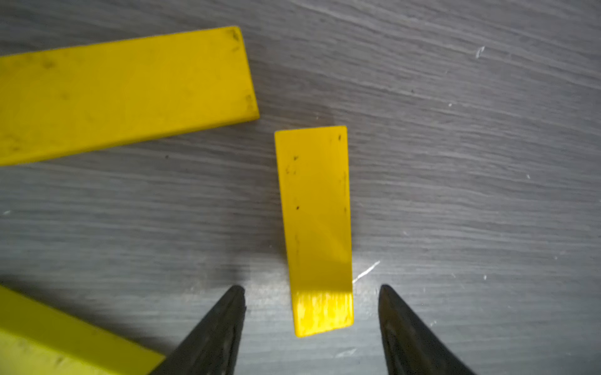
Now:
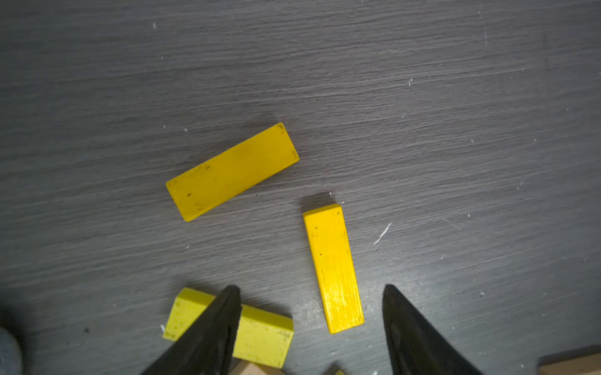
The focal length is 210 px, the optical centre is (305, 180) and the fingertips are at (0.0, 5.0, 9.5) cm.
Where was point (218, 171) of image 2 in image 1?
[72, 82]
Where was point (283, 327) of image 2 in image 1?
out of view
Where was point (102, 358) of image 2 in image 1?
out of view
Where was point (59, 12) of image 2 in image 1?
out of view
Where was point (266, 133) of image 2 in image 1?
[200, 37]
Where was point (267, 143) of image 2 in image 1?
[199, 60]
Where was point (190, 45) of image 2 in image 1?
out of view
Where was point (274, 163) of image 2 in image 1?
[204, 106]
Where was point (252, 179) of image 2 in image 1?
[152, 124]
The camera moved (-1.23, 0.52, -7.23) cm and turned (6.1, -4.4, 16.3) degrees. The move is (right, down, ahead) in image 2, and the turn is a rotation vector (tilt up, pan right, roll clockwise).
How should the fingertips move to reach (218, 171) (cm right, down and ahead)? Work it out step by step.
In image 1: (72, 82)
Lens distortion: small
Corrected for the turn = (72, 82) rotated by (-6.1, 4.4, -16.3) degrees = (97, 173)
Disparity in x = 97 − 218 = -121 px
Pixels from centre = 97 − 305 = -208 px
Depth = (focal length × move right − pixels from centre × move ahead) ÷ disparity = (210 × (-1.23) − (-208) × (-7.23)) ÷ (-121) = (-258.3 − 1503.84) ÷ (-121) = -1762.14 ÷ (-121) = 14.6 cm
Right of the camera = (x − centre x) × depth ÷ focal length = (218 − 305) × 14.6 ÷ 210 = -6.0 cm
Down from the camera = (y − centre y) × depth ÷ focal length = (171 − 180) × 14.6 ÷ 210 = -0.6 cm
From the fingertips = (right, down, depth) − fingertips = (-6.0, -0.6, 14.6) − (0.0, 5.0, 9.5) = (-6.0, -5.6, 5.1) cm
Between the fingers? no
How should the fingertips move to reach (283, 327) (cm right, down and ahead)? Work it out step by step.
In image 1: out of view, so can't triangulate
Depth ≈ 15.7 cm
Right of the camera ≈ -1.7 cm
Down from the camera ≈ 10.4 cm
From the fingertips = (right, down, depth) − fingertips = (-1.7, 10.4, 15.7) − (0.0, 5.0, 9.5) = (-1.7, 5.4, 6.2) cm
Between the fingers? no
